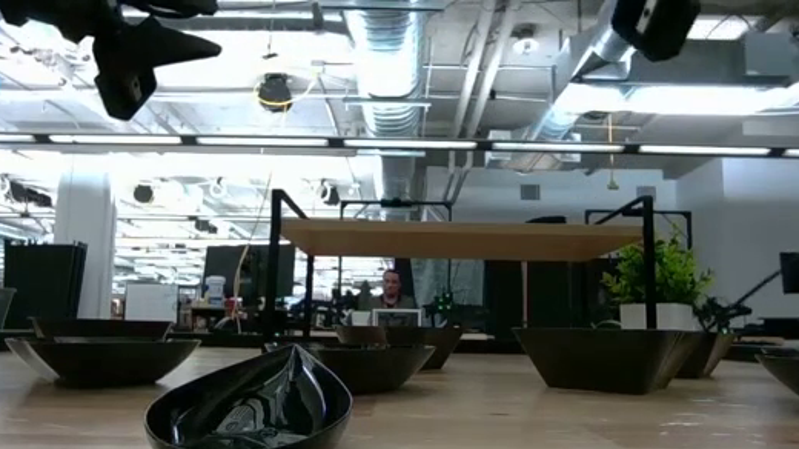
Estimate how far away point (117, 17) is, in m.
0.372
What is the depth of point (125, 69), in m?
0.372
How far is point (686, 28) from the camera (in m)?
0.341
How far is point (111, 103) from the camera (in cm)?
40.0
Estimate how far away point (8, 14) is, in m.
0.352
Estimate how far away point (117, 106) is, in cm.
40.2
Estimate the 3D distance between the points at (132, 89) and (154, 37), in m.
0.066
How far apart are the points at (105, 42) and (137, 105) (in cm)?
6.3
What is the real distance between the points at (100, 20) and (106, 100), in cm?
5.7
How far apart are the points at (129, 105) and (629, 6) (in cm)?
40.8
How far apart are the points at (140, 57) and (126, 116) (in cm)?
6.2
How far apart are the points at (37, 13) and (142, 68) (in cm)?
7.0
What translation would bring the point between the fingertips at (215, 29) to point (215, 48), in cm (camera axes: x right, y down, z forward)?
-0.4, 0.8, 1.1
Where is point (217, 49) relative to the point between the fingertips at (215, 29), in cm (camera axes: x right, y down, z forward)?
-0.3, 1.0, 1.1
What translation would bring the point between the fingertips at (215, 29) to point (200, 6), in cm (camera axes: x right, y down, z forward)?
-0.3, -0.5, -2.1
